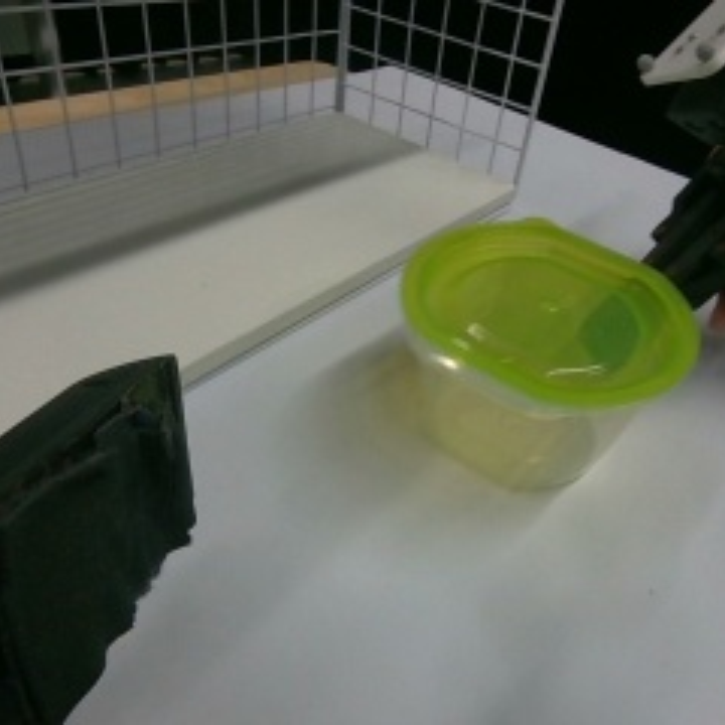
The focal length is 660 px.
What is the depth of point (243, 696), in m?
0.169
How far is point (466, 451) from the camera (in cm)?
24.7
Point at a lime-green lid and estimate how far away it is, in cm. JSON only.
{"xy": [551, 312], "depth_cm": 25.8}
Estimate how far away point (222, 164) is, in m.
0.376
